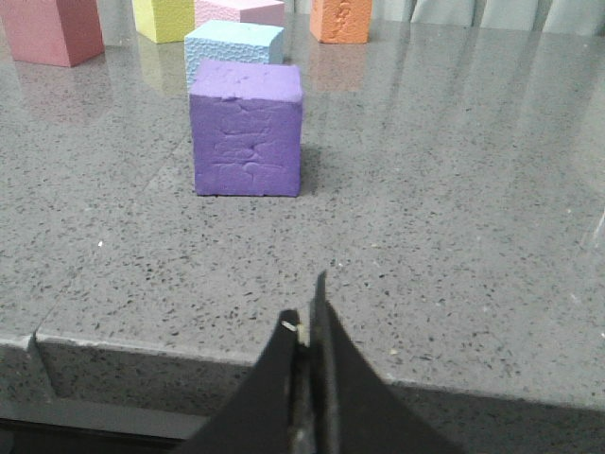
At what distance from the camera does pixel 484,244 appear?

about 241 millimetres

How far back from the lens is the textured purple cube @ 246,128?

about 245 millimetres

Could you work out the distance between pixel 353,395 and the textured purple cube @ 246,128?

about 189 millimetres

